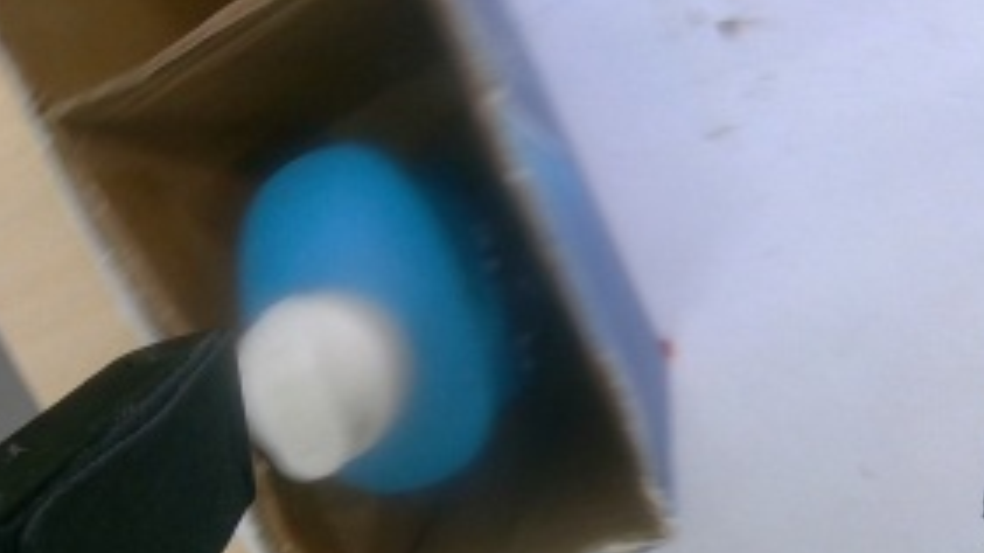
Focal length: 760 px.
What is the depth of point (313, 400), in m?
0.142
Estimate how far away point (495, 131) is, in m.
0.167
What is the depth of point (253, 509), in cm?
19.0
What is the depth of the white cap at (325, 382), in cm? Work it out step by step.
Actual size ~ 3.4 cm
Endpoints: (260, 317), (381, 438)
Size in pixels = sqrt((381 - 260)**2 + (438 - 317)**2) = 171 px
Depth = focal length * actual size / size in pixels = 760 * 3.4 / 171 = 15.1 cm
